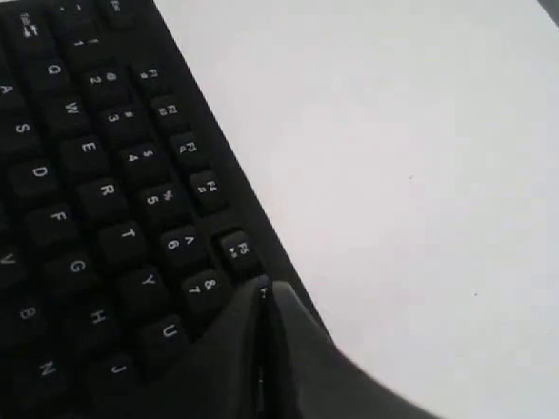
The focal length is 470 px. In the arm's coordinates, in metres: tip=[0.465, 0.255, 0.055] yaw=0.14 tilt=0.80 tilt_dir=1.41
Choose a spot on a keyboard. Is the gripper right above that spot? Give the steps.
Keyboard: pixel (109, 221)
Where the gripper would land: (202, 363)
Error right in the image: about -0.041 m
Error up in the image: about 0.047 m
Image right, in the arm's axes = (cos(yaw), sin(yaw)) = (cos(0.14), sin(0.14)) = (0.990, 0.140)
Image up, in the arm's axes = (-sin(yaw), cos(yaw)) = (-0.140, 0.990)
Move = error right * image right + error up * image up = -0.041 * (0.990, 0.140) + 0.047 * (-0.140, 0.990) = (-0.047, 0.041) m
Goal = tip + move = (0.465, 0.255) + (-0.047, 0.041) = (0.418, 0.296) m
Distance to move = sqrt((-0.047)^2 + 0.041^2) = 0.062 m
Lined up (within 0.02 m)? 0.062 >= 0.02, so no
